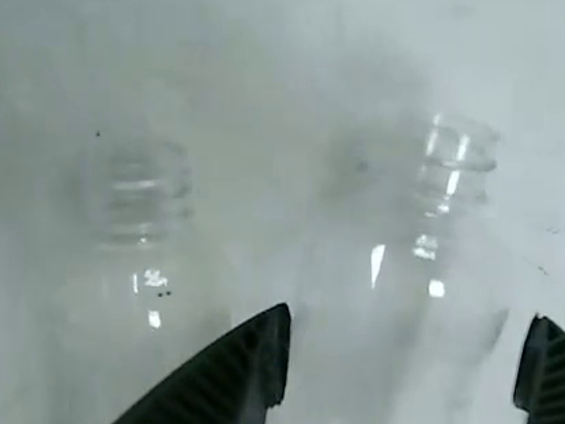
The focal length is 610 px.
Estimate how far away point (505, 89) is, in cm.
13.0
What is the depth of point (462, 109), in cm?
13.2
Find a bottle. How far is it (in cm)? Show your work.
Pixel: (139, 301)
Endpoints: (51, 299), (228, 299)
Apparent size = 228 − 51 = 177 px
Physical size ≈ 4.2 cm
Distance = focal length × physical size / apparent size = 610 × 4.2 / 177 = 14.5 cm
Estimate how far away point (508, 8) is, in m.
0.125
